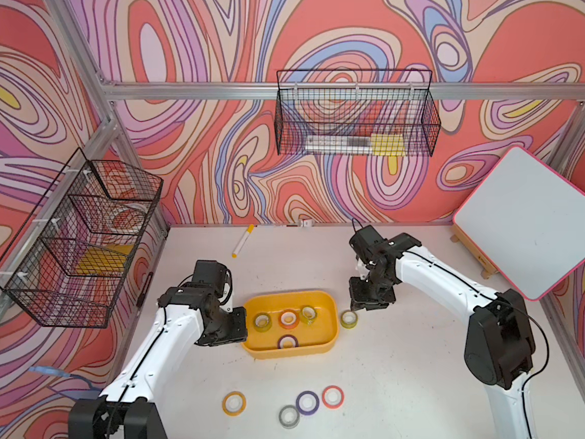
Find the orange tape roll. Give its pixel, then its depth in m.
(234, 403), 0.868 m
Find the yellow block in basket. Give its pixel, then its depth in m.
(98, 260), 0.730 m
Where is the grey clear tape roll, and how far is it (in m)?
(288, 416), 0.845 m
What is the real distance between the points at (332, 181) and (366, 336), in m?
0.48
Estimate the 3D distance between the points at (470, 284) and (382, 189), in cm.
63.7
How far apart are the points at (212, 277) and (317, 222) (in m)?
0.63
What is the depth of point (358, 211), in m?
1.24
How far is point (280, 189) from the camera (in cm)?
115.9
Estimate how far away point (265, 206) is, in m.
1.21
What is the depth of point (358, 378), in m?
0.90
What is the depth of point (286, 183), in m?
1.15
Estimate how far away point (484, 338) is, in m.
0.53
